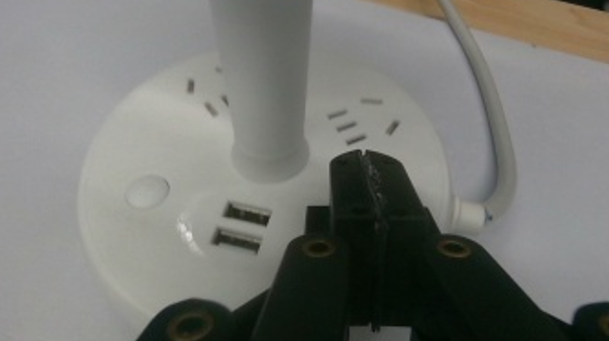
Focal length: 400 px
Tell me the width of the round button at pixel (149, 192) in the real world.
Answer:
11 mm
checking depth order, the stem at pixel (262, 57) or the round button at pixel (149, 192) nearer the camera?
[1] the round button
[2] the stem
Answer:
2
